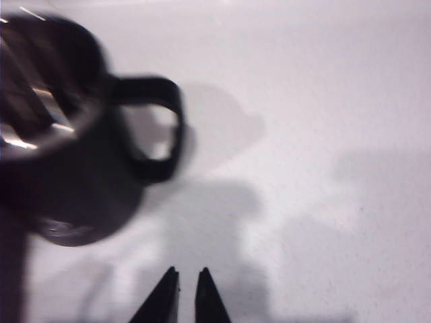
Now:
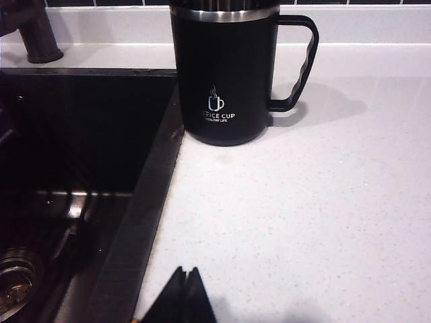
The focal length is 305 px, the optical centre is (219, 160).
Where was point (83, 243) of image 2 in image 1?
out of view
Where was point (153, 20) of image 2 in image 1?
out of view
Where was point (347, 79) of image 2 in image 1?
[243, 70]
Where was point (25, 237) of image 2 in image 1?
out of view
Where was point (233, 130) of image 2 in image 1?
[95, 235]
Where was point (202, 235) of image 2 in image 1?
out of view
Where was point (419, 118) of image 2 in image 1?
[323, 139]
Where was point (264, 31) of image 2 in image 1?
[93, 139]
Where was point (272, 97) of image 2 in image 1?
[152, 123]
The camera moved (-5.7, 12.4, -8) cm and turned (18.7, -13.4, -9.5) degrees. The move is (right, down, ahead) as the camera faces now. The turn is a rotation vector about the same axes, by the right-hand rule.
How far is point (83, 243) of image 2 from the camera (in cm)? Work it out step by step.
Match in image 1: out of view, so can't triangulate
Depth ≈ 44.1 cm
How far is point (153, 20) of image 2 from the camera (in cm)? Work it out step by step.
Match in image 1: out of view, so can't triangulate
Depth ≈ 48.0 cm
